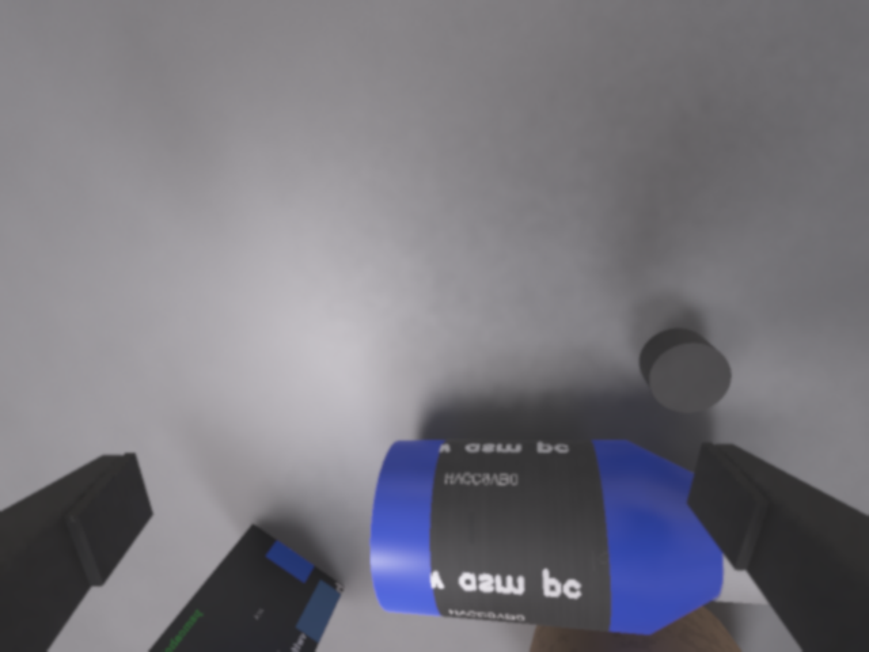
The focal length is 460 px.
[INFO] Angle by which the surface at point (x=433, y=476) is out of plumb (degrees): 22 degrees
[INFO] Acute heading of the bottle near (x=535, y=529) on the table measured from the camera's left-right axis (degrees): 6 degrees
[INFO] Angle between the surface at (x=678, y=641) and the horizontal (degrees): 79 degrees
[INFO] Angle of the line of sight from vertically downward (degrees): 20 degrees
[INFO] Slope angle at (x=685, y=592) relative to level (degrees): 28 degrees
